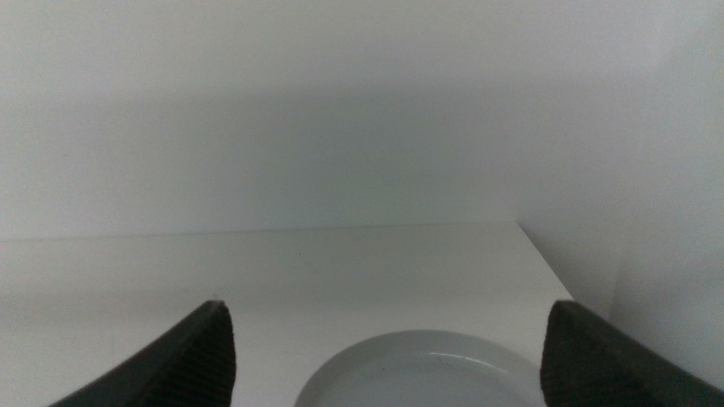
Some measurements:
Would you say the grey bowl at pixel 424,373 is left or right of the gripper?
Right.
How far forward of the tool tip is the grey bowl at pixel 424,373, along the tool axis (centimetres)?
About 22.5 cm.
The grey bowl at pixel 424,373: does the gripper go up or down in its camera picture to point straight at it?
Down.
